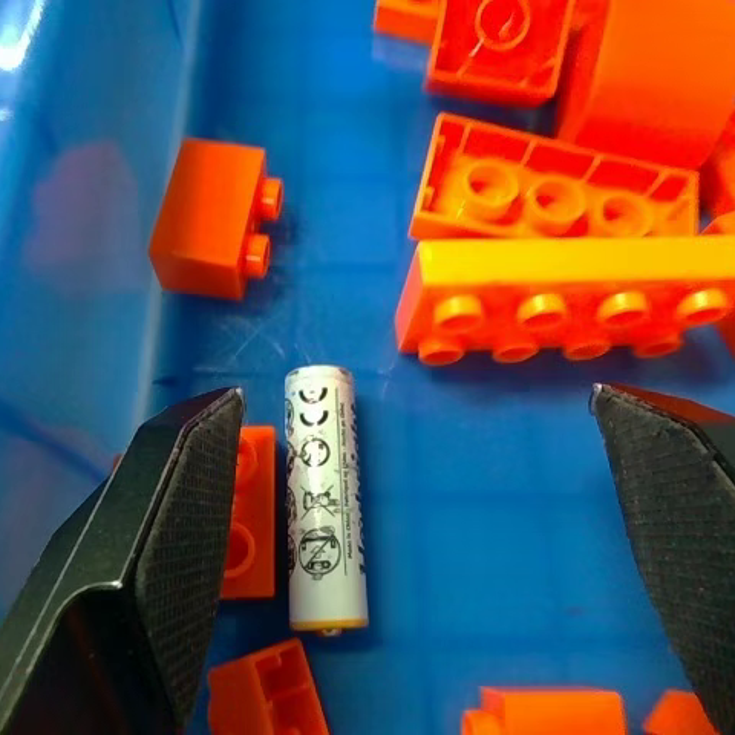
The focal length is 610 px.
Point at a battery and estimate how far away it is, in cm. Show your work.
Pixel: (323, 499)
Edges: (321, 365), (329, 632)
Apparent span = sqrt((329 - 321)^2 + (632 - 365)^2) = 267 px
Real span ≈ 4.8 cm
Depth = focal length * real span / apparent span = 610 * 4.8 / 267 = 11.0 cm
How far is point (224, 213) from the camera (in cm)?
12.8
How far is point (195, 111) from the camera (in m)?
0.156
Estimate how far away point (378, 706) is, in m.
0.105
